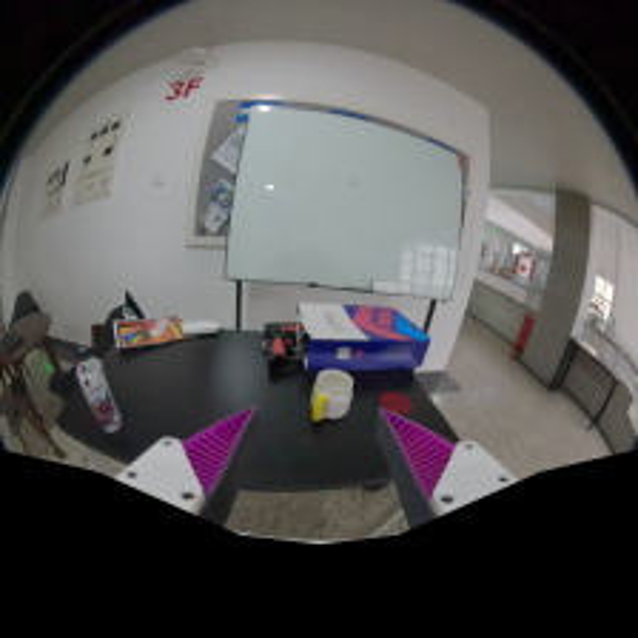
1. How far away does the whiteboard at (x=343, y=206) sit from the point where this was shot? Roughly is fine.
Around 1.06 meters.
2. Give the range difference of pixel (x=146, y=217) relative to the dark table at (x=200, y=385). Roughly is fine.
Around 0.70 meters.
3. Looking at this photo, what's the depth of the yellow handle at (x=317, y=408)? Roughly is fine.
Around 0.49 meters.
